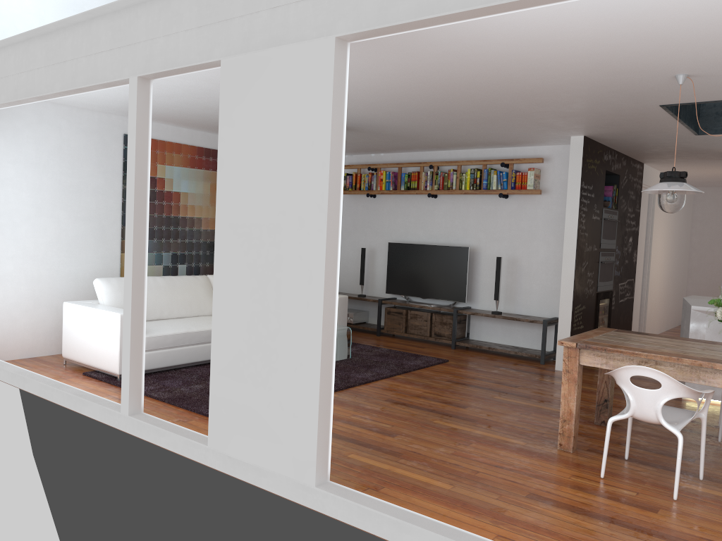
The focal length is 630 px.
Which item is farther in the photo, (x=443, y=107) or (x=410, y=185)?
(x=410, y=185)

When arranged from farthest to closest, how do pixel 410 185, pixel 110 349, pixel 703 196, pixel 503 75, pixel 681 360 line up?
pixel 703 196, pixel 410 185, pixel 110 349, pixel 503 75, pixel 681 360

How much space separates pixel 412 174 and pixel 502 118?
255cm

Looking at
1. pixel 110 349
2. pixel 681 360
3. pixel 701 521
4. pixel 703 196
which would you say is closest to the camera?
pixel 701 521

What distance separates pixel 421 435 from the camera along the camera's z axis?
14.2ft

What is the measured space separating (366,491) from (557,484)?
1.11 metres

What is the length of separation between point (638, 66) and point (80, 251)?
17.7 feet

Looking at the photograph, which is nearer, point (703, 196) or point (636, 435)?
point (636, 435)

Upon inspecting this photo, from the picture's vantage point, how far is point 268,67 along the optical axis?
3.09 metres

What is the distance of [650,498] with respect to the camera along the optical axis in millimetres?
3429

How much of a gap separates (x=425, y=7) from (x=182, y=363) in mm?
4213

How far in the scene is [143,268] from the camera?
154 inches

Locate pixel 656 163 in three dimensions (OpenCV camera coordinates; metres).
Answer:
(3.96, -1.44, 8.38)

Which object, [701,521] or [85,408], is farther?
[85,408]

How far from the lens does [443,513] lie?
3.11 m

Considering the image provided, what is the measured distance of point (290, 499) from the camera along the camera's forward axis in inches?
125

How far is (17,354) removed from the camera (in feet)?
19.8

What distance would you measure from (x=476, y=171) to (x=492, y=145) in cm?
37

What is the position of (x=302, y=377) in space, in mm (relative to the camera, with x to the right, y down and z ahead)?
(-278, 514, 2988)

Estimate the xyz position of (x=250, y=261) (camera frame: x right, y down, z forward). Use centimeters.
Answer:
(-56, -5, 320)

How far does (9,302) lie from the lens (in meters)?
5.94

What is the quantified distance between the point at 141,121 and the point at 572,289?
15.4 feet

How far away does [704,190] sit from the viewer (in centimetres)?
1129
